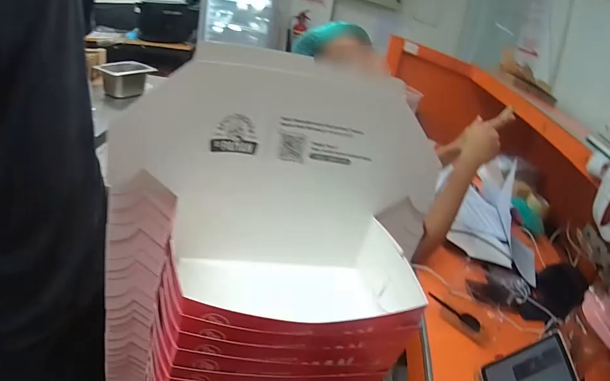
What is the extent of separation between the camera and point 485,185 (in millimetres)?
1332

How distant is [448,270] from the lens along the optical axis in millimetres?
847

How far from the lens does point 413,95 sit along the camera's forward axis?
1.401 metres

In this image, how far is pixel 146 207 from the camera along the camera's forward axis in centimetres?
30.2

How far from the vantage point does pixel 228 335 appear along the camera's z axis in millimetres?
227

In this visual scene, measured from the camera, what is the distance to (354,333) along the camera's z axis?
25.4 centimetres

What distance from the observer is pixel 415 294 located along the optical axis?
300 millimetres

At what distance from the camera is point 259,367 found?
25.2 centimetres

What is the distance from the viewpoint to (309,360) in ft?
0.849

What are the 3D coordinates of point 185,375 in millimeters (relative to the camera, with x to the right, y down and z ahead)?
(-78, 127, 243)

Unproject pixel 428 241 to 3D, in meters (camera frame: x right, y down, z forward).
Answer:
(0.272, 0.100, 0.837)
